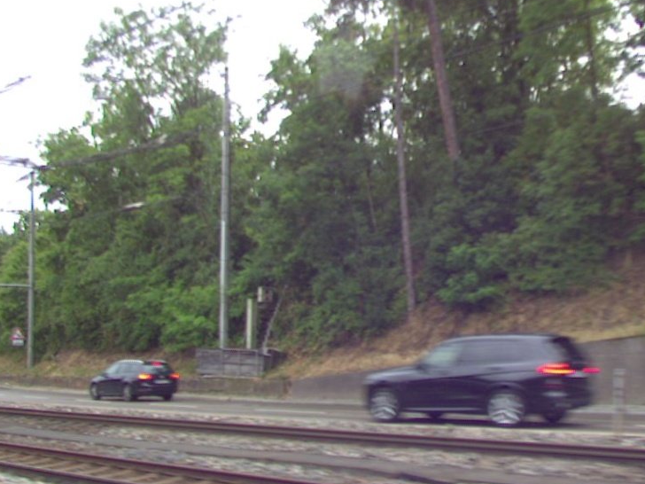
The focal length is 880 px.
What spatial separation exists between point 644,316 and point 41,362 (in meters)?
43.3

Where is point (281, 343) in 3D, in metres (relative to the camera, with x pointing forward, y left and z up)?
(33.86, 1.55, -3.78)

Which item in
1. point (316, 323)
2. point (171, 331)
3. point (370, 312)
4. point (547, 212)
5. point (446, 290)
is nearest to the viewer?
point (547, 212)

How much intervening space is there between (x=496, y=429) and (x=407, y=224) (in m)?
18.3

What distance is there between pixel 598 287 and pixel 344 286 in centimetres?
1097

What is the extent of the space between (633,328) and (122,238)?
26.6m

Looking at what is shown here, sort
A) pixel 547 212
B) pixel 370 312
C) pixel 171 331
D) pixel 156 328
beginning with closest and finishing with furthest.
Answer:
pixel 547 212 < pixel 370 312 < pixel 171 331 < pixel 156 328

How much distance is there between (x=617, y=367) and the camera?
15.3m

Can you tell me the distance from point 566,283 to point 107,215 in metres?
28.0

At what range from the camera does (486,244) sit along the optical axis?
2679 cm

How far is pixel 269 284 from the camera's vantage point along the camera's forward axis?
3848cm

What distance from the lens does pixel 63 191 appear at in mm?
52236

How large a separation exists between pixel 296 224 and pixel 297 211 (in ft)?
1.45

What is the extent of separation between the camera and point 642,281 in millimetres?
23678

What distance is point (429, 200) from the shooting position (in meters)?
33.6

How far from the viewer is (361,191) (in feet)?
131

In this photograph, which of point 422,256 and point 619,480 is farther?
point 422,256

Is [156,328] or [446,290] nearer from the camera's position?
[446,290]

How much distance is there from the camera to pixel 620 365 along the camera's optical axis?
50.9 ft

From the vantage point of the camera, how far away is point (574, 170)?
26.8 meters

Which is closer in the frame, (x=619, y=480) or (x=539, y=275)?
(x=619, y=480)

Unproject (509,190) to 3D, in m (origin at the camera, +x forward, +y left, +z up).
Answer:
(27.94, -5.96, 1.60)

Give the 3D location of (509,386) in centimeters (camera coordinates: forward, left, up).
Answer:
(1655, -358, -268)
